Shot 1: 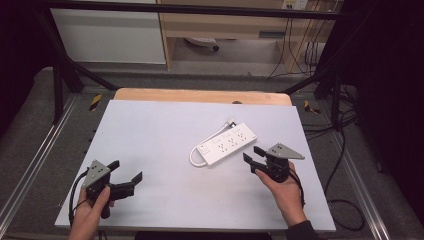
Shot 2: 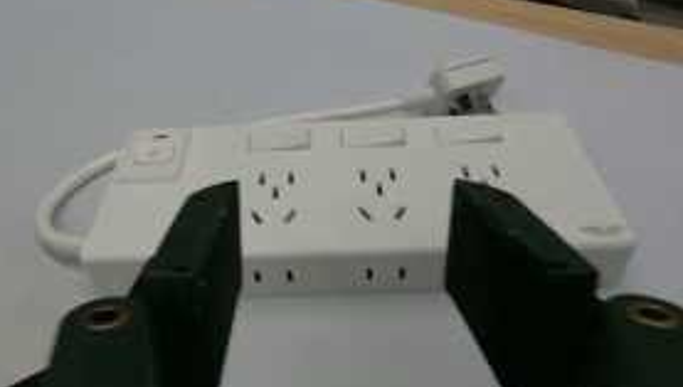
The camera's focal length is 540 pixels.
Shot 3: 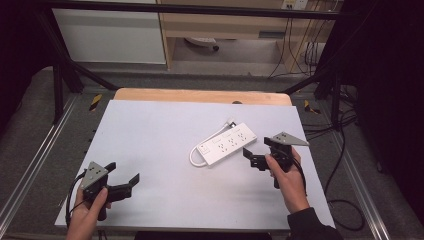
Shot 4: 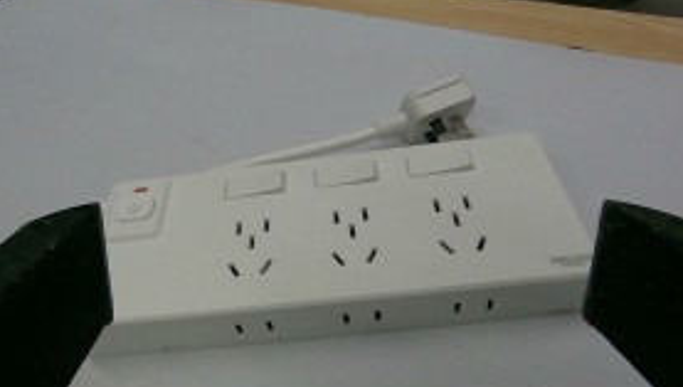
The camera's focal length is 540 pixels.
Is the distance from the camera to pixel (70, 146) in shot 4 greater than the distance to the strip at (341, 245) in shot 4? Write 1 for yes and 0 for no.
1
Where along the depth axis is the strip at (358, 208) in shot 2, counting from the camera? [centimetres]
Approximately 22 cm.
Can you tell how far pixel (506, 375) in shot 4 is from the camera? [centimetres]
Approximately 21 cm.
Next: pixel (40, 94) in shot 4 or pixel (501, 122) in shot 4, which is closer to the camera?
Pixel (501, 122) in shot 4.
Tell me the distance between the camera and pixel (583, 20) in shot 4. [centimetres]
Approximately 41 cm.
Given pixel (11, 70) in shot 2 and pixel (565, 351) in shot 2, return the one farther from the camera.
Pixel (11, 70) in shot 2.
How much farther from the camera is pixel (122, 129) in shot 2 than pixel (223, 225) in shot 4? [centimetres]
7 cm.
